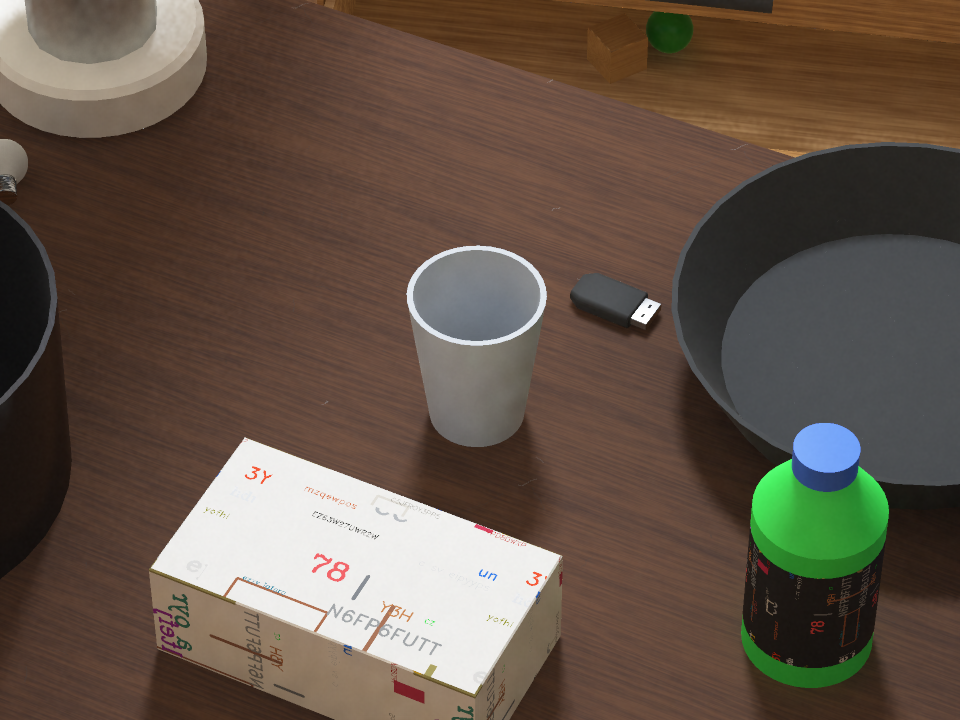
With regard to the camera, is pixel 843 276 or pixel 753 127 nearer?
pixel 843 276

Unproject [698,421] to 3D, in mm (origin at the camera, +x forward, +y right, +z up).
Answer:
(1747, 110, -31)

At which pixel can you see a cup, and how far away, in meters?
[476, 340], 1.748 meters

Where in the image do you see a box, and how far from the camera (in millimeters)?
[353, 596], 1591 millimeters

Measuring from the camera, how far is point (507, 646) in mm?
1574

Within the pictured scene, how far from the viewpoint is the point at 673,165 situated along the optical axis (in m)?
1.875

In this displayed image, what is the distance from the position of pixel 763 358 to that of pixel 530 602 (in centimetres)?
24.6

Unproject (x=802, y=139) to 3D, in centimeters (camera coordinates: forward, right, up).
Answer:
(284.7, 26.4, 18.0)

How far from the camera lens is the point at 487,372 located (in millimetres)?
1685

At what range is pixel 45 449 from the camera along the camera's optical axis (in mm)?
1661

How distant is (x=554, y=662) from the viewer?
1641mm

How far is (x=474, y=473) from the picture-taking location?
5.653ft

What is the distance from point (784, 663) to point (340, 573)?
0.212 metres

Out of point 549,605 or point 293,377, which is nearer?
point 549,605

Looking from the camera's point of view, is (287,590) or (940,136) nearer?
(287,590)

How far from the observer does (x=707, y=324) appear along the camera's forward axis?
1.769 m

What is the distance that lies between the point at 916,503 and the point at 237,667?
341 millimetres

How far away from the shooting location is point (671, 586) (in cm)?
167.3

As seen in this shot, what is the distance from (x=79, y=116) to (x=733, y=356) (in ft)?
1.253
